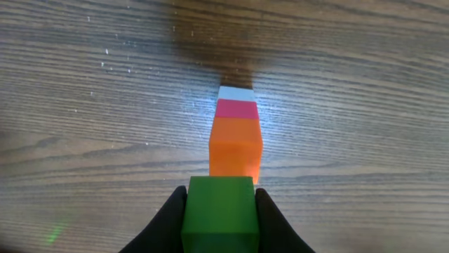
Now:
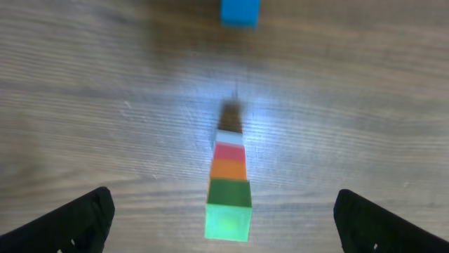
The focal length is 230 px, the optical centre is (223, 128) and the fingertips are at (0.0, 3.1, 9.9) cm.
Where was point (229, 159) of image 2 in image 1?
[235, 116]
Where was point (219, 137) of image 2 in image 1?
[223, 92]
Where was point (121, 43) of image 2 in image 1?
out of view
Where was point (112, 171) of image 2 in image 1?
[97, 139]
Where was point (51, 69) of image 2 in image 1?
[8, 6]
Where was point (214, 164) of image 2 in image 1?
[215, 123]
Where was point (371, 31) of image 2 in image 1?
out of view
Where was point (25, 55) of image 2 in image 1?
out of view
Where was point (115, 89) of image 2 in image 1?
[90, 33]
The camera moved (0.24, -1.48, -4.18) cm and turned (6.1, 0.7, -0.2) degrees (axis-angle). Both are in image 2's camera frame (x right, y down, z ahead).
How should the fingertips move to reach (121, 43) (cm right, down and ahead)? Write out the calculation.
In image 1: out of view, so can't triangulate
Depth ≈ 19.4 cm
Right of the camera ≈ -8.7 cm
Down from the camera ≈ -7.3 cm
Offset = (right, down, depth) - fingertips = (-8.7, -7.3, 19.4) - (0.0, 3.1, 9.9) = (-8.7, -10.4, 9.5) cm
Between the fingers? no
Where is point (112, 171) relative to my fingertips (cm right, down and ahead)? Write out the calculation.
In image 1: (97, 139)
Lens distortion: small
Without the rotation = (97, 139) rotated by (-6.1, -0.7, 0.2) degrees = (92, 163)
Disparity in x = 92 - 112 = -20 px
Pixels from centre = 92 - 223 = -131 px
Depth = (focal length · move right - pixels from centre · move ahead) / disparity = (230 · 0.24 - (-131) · (-4.18)) / (-20) = (55.2 - 547.58) / (-20) = -492.38 / (-20) = 24.6 cm
Right of the camera = (x - centre x) · depth / focal length = (112 - 223) · 24.6 / 230 = -11.9 cm
Down from the camera = (y - centre y) · depth / focal length = (171 - 128) · 24.6 / 230 = 4.6 cm
Offset = (right, down, depth) - fingertips = (-11.9, 4.6, 24.6) - (0.0, 3.1, 9.9) = (-11.9, 1.5, 14.7) cm
Between the fingers? no
